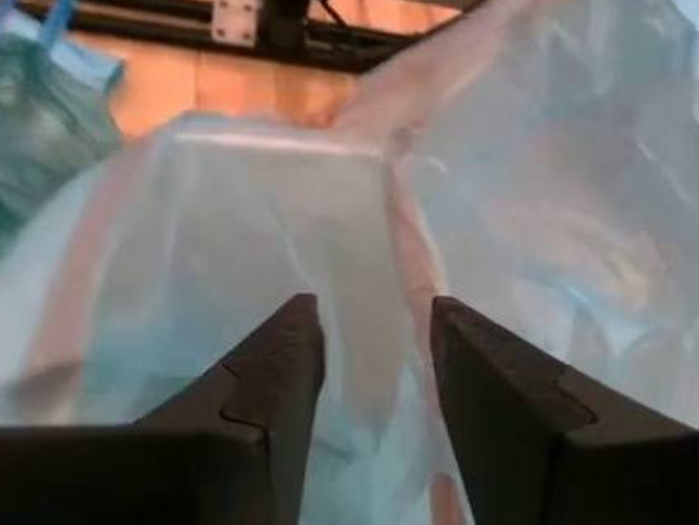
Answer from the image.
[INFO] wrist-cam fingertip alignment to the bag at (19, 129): Left 0.200 m, then up 0.002 m.
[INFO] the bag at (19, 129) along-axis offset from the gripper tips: 0.227 m.
